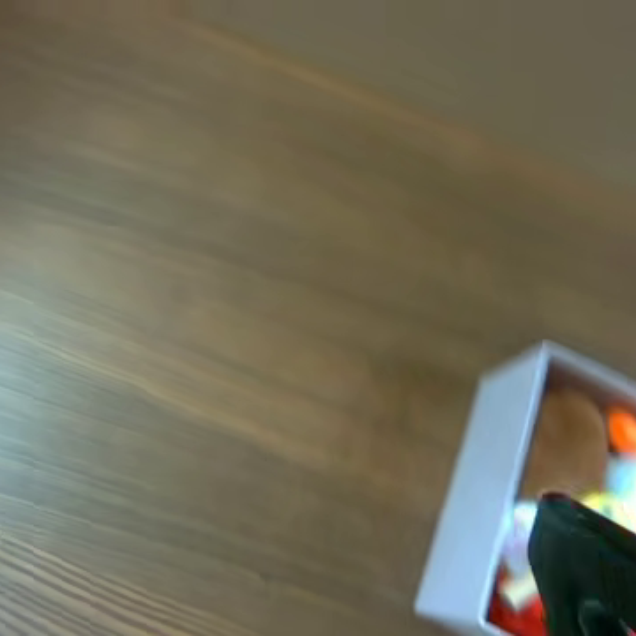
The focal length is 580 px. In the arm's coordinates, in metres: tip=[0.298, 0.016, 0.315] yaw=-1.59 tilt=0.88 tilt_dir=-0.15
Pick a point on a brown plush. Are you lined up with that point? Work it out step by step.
Brown plush: pixel (567, 456)
Going straight down, the gripper lands at: (182, 559)
Gap right in the picture ≈ 0.245 m
Gap up in the picture ≈ 0.063 m
Picture right, in the arm's axes = (cos(yaw), sin(yaw)) = (cos(-1.59), sin(-1.59)) = (-0.019, -1.000)
Picture up, in the arm's axes = (-sin(yaw), cos(yaw)) = (1.000, -0.019)
Move = gap right · picture right + gap up · picture up = 0.245 · (-0.019, -1.000) + 0.063 · (1.000, -0.019) = (0.058, -0.246) m
New position = tip + move = (0.298, 0.016) + (0.058, -0.246) = (0.356, -0.230) m
Length of the move = √(0.058² + (-0.246)²) = 0.253 m
Lined up (within 0.02 m)? 0.253 ≥ 0.02, so no
